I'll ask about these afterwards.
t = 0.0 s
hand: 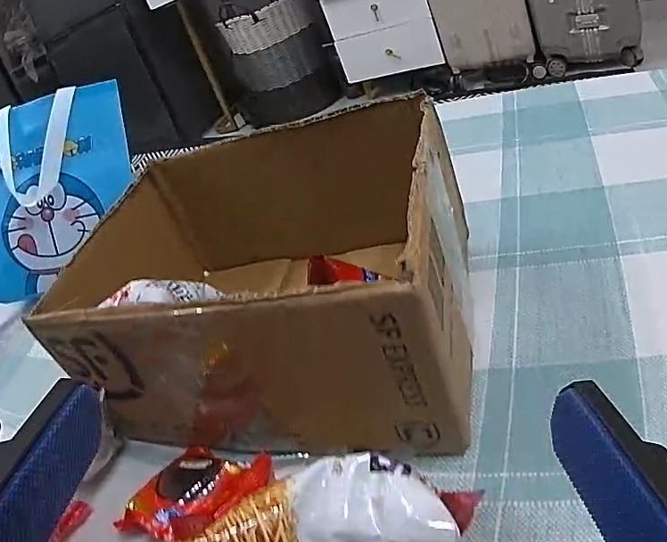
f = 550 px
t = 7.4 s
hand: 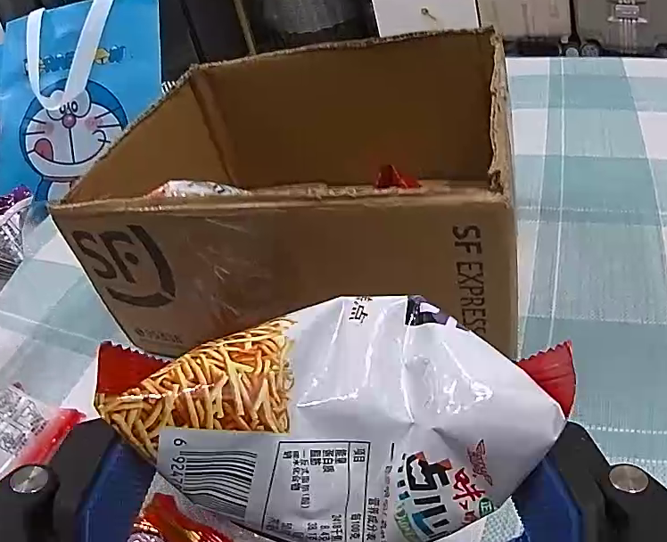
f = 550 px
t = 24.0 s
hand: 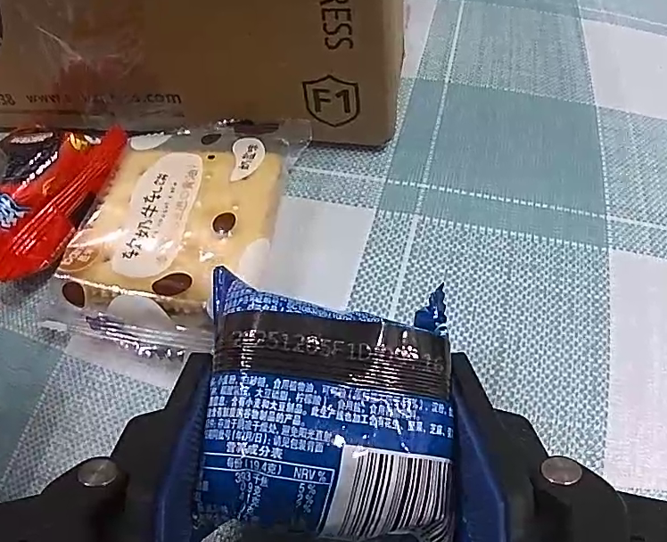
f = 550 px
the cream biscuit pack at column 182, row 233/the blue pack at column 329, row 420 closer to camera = The blue pack
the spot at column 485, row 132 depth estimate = 20.2 centimeters
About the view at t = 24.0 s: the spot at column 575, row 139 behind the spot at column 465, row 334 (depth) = 4.3 centimeters
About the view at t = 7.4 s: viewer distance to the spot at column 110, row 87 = 62.0 centimeters
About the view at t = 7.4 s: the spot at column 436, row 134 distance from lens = 33.3 centimeters
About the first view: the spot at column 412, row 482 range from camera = 16.2 centimeters
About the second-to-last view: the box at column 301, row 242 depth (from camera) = 20.4 centimeters
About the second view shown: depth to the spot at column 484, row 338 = 21.3 centimeters
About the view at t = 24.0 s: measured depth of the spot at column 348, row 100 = 18.0 centimeters
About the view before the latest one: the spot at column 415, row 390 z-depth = 10.2 centimeters
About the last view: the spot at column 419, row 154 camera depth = 19.7 centimeters
